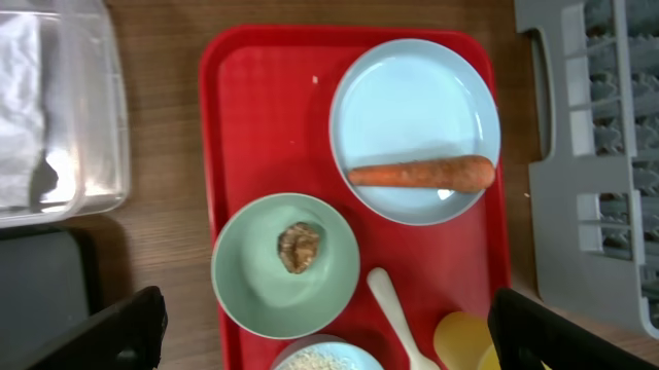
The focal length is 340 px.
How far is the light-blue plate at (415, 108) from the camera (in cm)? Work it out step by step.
Physical size ≈ 18.6 cm
Opposite edges: (415, 39), (415, 224)
Size in the image = 224 − 39 = 185 px
Depth = focal length × physical size / size in the image = 340 × 18.6 / 185 = 34.2 cm
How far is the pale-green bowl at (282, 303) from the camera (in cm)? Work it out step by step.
Physical size ≈ 12.2 cm
Opposite edges: (211, 266), (358, 266)
Size in the image = 358 − 211 = 147 px
Depth = focal length × physical size / size in the image = 340 × 12.2 / 147 = 28.2 cm
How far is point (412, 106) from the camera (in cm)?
34.6
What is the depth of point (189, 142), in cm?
30.2
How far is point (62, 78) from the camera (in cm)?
27.6
